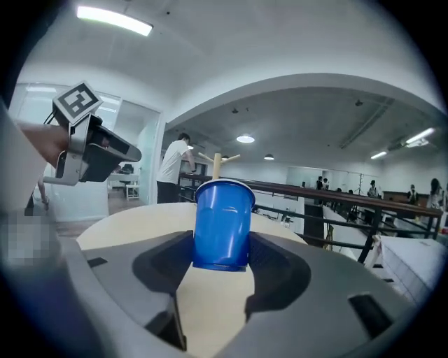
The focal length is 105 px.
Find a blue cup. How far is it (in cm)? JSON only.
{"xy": [221, 224], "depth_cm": 10.0}
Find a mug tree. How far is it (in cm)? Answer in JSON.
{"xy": [217, 164], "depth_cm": 34.5}
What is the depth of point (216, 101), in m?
1.343
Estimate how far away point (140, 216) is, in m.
0.472
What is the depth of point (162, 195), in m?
1.652
